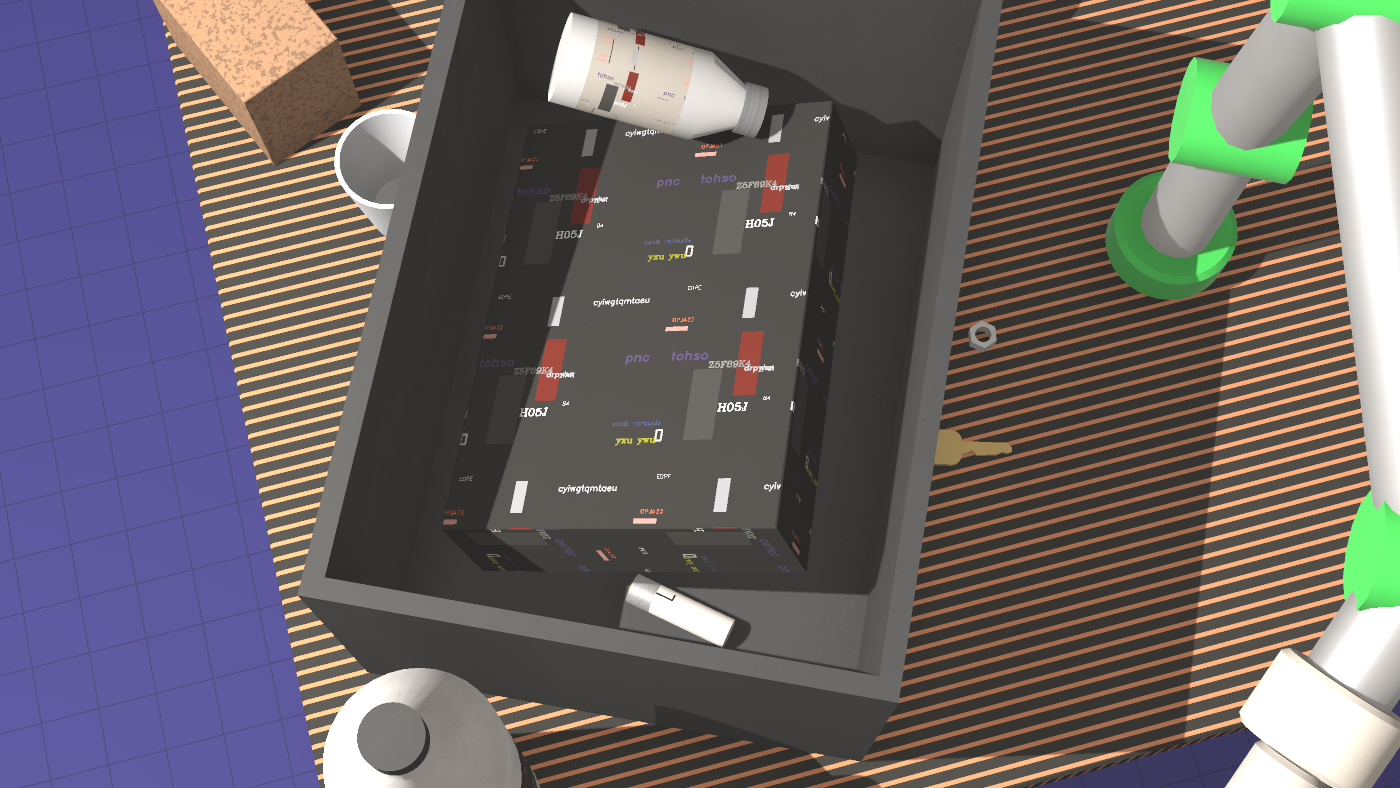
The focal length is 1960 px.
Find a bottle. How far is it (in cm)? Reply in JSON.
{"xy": [651, 82], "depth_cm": 110.0}
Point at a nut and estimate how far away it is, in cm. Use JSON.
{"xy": [985, 329], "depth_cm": 123.9}
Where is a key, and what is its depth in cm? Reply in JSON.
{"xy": [958, 448], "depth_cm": 121.6}
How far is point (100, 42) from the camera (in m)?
2.244
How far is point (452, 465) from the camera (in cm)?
121.2
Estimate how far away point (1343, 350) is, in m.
1.240
